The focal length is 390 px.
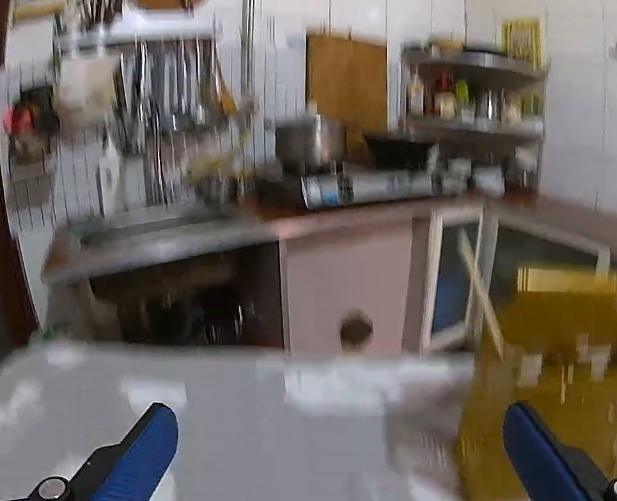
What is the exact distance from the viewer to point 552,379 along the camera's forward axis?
19.3 centimetres

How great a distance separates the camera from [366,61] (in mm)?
1658

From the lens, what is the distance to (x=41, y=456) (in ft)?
0.859

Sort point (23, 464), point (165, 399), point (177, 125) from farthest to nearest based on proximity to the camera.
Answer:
point (177, 125) > point (165, 399) > point (23, 464)

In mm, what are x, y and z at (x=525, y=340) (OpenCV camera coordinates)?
(166, 66, 264)

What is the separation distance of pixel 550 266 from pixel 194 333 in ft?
4.455

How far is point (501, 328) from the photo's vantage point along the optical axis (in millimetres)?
261

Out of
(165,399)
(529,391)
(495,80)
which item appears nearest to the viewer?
(529,391)

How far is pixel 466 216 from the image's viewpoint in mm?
1426

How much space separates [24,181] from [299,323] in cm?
108.4

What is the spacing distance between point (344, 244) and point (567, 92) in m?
1.411

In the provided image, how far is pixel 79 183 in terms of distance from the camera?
121.9cm

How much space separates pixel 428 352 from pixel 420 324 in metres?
0.158

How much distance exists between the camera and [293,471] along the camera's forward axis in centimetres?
28.0

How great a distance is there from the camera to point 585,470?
6.2 cm

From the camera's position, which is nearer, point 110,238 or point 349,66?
point 110,238

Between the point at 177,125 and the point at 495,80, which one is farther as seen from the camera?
the point at 495,80

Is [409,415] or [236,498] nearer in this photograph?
[236,498]

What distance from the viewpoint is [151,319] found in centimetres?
135.7

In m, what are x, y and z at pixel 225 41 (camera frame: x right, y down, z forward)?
(-0.326, -0.806, 1.340)

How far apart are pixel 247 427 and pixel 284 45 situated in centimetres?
152.0

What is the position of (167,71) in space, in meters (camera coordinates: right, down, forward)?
(-0.499, -0.638, 1.227)

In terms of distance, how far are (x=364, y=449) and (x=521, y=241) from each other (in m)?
1.333
